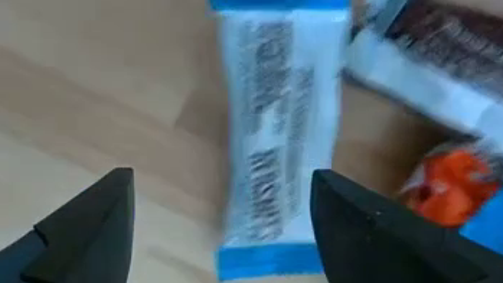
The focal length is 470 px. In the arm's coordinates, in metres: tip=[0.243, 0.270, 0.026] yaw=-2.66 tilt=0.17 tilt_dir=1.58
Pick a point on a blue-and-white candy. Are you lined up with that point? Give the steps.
Blue-and-white candy: pixel (273, 155)
Where the gripper would land: (237, 151)
Offset right in the image: about 0.009 m
Offset up in the image: about 0.000 m
Image right, in the arm's axes = (cos(yaw), sin(yaw)) = (cos(-2.66), sin(-2.66)) = (-0.886, -0.463)
Image up, in the arm's axes = (-sin(yaw), cos(yaw)) = (0.463, -0.886)
Move = offset right * image right + offset up * image up = 0.009 * (-0.886, -0.463) + 0.000 * (0.463, -0.886) = (-0.008, -0.004) m
Target = tip + move = (0.243, 0.270) + (-0.008, -0.004) = (0.235, 0.266) m
Distance to move = sqrt((-0.008)^2 + (-0.004)^2) = 0.009 m
Lined up (within 0.02 m)? 0.009 < 0.02, so yes
